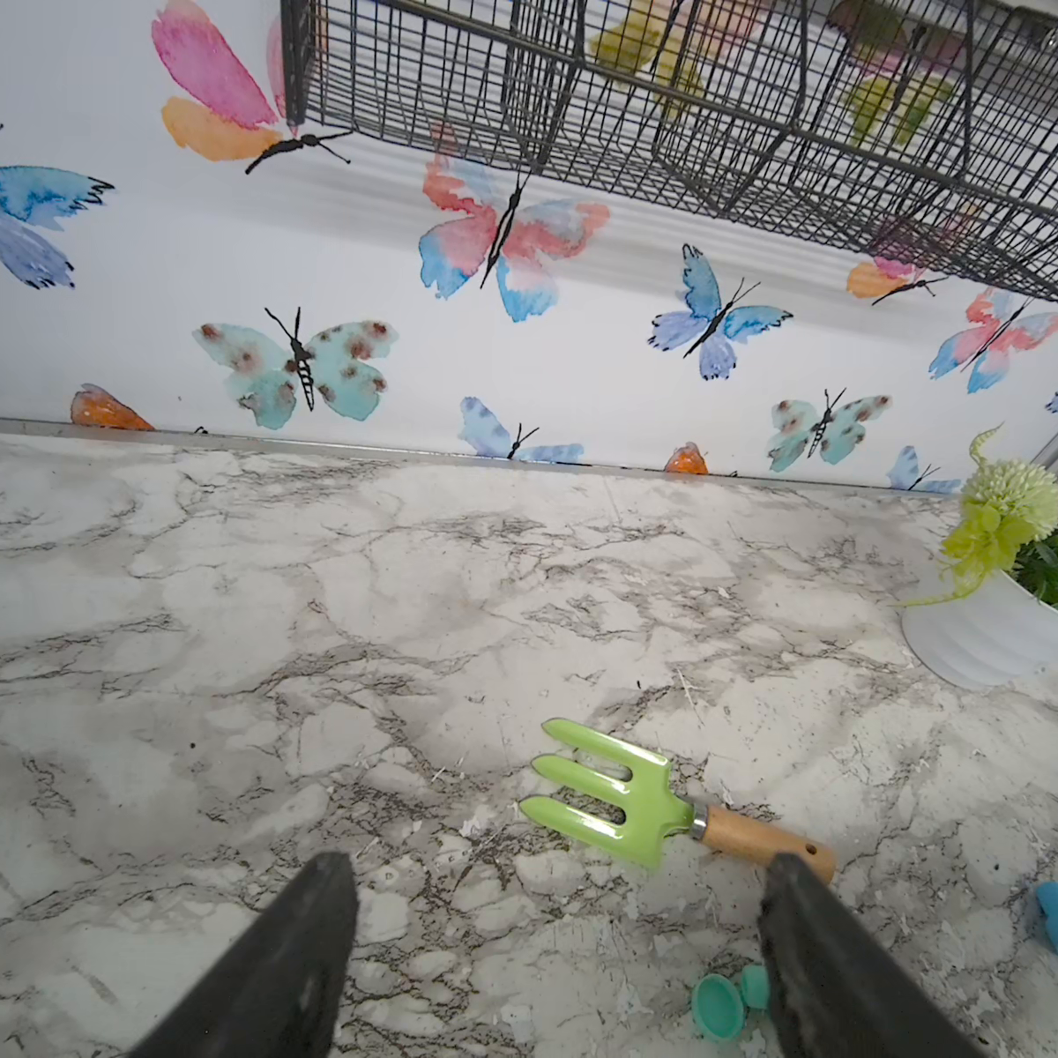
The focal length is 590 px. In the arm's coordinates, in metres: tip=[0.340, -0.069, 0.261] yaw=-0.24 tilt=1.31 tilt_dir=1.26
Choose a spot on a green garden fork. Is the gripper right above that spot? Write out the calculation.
Green garden fork: at (657, 813)
Where the gripper would land: below the picture
Error right in the picture ≈ 0.134 m
Error up in the picture ≈ 0.132 m
Picture right, in the arm's axes = (cos(yaw), sin(yaw)) = (cos(-0.24), sin(-0.24)) = (0.971, -0.238)
Picture up, in the arm's axes = (-sin(yaw), cos(yaw)) = (0.238, 0.971)
Move = error right × picture right + error up × picture up = 0.134 × (0.971, -0.238) + 0.132 × (0.238, 0.971) = (0.162, 0.096) m
Target = tip + move = (0.340, -0.069) + (0.162, 0.096) = (0.502, 0.027) m
Length of the move = √(0.162² + 0.096²) = 0.188 m
Lined up (within 0.02 m)? 0.188 ≥ 0.02, so no
